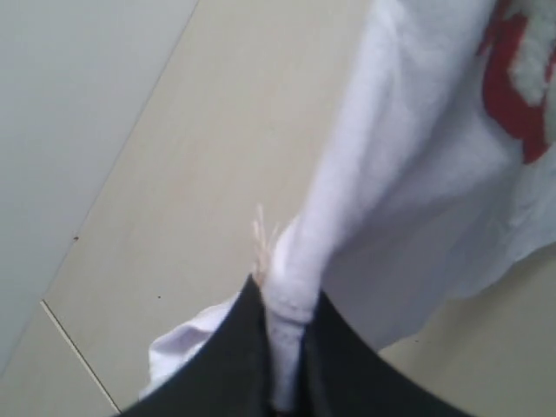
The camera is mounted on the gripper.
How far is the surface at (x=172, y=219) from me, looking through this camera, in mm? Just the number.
609
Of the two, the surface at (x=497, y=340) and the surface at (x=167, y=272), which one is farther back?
surface at (x=167, y=272)
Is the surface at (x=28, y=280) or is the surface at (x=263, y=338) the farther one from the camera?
surface at (x=28, y=280)
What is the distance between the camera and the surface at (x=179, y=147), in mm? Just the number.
627
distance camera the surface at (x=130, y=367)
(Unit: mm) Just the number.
596
